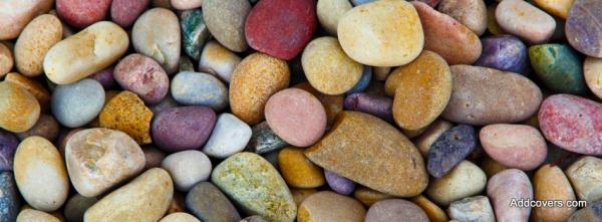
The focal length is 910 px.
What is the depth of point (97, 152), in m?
0.368
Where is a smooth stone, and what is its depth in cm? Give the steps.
Pixel: (371, 155)
Endpoints: (324, 137), (427, 179)
Size in the image = sqrt((427 - 324)^2 + (179 - 137)^2) = 111 px
Actual size ≈ 4.7 cm
Distance = focal length * actual size / size in the image = 910 * 4.7 / 111 = 38.5 cm
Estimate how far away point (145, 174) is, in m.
0.377
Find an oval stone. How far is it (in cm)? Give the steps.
Pixel: (490, 96)
Endpoints: (452, 94), (541, 98)
Size in the image = sqrt((541 - 452)^2 + (98 - 94)^2) = 89 px
Actual size ≈ 3.9 cm
Distance = focal length * actual size / size in the image = 910 * 3.9 / 89 = 39.9 cm
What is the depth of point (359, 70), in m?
0.398
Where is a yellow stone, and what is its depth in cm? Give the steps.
Pixel: (127, 117)
Endpoints: (107, 102), (149, 132)
Size in the image = sqrt((149 - 107)^2 + (132 - 102)^2) = 52 px
Actual size ≈ 2.2 cm
Distance = focal length * actual size / size in the image = 910 * 2.2 / 52 = 38.5 cm
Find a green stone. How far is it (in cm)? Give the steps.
Pixel: (558, 67)
Endpoints: (531, 46), (585, 91)
Size in the image = sqrt((585 - 531)^2 + (91 - 46)^2) = 70 px
Actual size ≈ 3.1 cm
Distance = focal length * actual size / size in the image = 910 * 3.1 / 70 = 40.3 cm
